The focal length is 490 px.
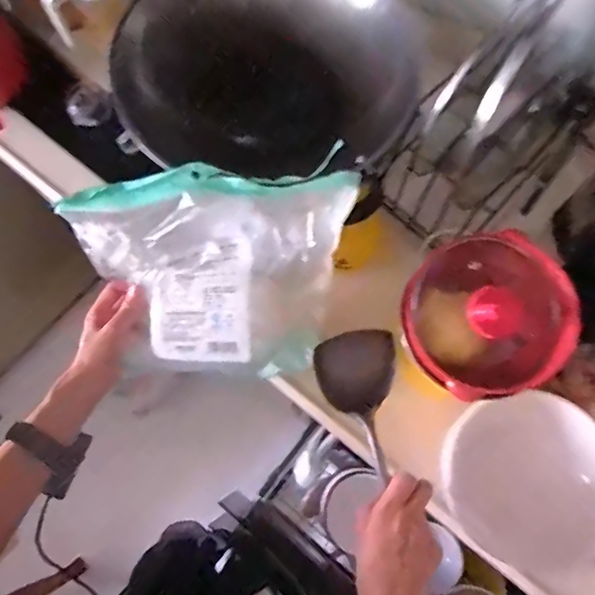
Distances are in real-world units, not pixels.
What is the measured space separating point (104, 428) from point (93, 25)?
37.13 inches

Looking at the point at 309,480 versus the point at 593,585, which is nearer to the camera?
the point at 593,585

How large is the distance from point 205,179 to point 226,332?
0.515 ft

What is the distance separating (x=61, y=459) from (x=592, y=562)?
1.855 feet

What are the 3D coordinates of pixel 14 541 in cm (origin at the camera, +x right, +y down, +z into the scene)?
(-78.5, 67.7, 136.0)

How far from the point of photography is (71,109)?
2.385ft

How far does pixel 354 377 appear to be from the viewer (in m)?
0.521

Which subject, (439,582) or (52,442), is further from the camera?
(439,582)

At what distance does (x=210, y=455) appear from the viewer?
4.289 ft

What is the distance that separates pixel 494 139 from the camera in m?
0.559

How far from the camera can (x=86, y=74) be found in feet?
2.387

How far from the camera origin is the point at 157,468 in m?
1.292

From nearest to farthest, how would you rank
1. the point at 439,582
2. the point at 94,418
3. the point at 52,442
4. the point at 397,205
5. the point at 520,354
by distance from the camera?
the point at 52,442
the point at 520,354
the point at 397,205
the point at 439,582
the point at 94,418

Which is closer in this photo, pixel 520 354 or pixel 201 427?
pixel 520 354

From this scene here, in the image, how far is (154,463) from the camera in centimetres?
129.2

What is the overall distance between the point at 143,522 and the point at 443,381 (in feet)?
3.487

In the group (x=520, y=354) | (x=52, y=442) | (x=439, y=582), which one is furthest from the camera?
(x=439, y=582)

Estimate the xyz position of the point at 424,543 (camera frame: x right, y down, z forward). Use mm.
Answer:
(117, 227, 452)

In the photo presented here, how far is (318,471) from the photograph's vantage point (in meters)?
0.960

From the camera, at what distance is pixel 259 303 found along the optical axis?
0.517 meters

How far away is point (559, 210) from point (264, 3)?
0.500 m

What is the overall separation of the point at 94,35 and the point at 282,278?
483 millimetres

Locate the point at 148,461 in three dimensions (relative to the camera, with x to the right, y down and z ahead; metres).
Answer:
(-0.391, 0.431, 1.289)
